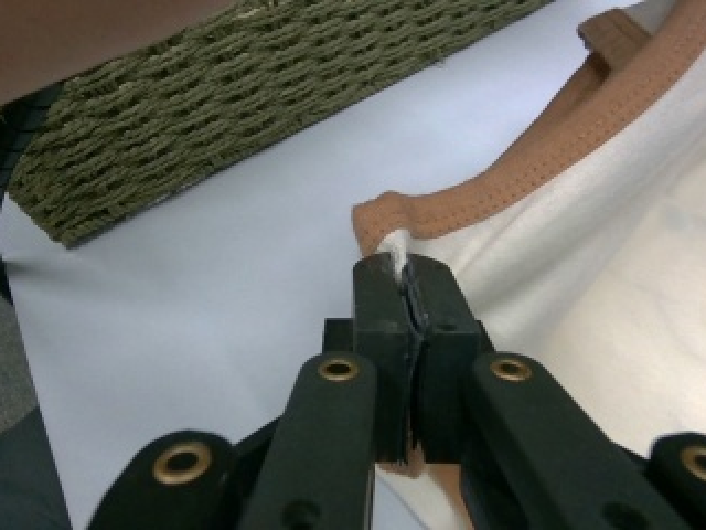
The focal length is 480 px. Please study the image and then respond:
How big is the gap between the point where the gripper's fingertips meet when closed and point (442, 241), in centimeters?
3.2

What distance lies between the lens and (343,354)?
0.247 ft

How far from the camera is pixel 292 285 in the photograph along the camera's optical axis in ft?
0.687

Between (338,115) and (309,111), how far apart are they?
0.060 ft

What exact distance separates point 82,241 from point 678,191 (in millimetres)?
285

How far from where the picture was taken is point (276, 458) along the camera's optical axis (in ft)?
0.176

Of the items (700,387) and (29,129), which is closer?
(700,387)

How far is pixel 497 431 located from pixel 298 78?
23.7 centimetres

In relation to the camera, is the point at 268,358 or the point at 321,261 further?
the point at 321,261

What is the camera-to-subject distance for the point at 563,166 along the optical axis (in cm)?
14.3

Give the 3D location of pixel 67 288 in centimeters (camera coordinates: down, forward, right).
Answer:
(1.1, 22.7, -13.6)

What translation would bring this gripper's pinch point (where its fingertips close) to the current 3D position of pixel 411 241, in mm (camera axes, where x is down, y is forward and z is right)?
(-13, 18, 6)

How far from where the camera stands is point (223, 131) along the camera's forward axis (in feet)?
0.820

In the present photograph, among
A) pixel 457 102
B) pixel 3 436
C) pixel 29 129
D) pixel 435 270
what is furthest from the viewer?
pixel 3 436

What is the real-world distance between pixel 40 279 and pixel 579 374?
0.793 feet

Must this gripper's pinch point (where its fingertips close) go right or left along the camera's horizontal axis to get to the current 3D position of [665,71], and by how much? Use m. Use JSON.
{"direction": "right", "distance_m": 0.076}

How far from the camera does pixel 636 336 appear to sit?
168 mm

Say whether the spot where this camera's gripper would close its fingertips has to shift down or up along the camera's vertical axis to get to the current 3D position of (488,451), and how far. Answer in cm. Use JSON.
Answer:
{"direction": "down", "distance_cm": 2.0}

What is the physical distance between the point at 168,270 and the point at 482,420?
0.627ft

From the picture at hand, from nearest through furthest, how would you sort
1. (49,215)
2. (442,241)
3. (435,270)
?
(435,270)
(442,241)
(49,215)

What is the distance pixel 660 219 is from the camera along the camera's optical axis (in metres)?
0.200

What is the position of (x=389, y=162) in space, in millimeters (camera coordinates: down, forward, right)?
(-54, 250, 19)

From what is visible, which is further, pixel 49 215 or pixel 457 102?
pixel 457 102

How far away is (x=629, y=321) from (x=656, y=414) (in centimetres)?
3.4

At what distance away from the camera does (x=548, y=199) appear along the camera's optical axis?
141 millimetres

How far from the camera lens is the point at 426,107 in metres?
0.274

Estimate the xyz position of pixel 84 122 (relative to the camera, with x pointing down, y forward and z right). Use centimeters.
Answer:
(-6.4, 21.4, -12.0)
